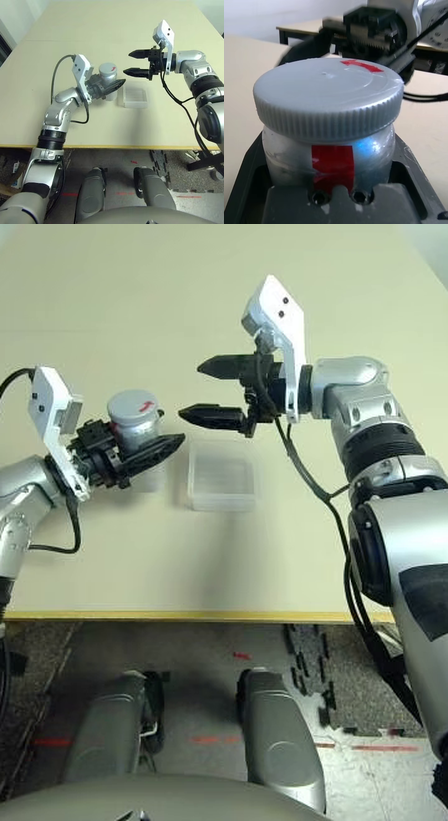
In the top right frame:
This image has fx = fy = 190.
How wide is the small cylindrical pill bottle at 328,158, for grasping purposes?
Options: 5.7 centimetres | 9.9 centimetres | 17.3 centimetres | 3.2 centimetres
5.7 centimetres
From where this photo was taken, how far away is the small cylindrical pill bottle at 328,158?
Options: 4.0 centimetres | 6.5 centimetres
6.5 centimetres
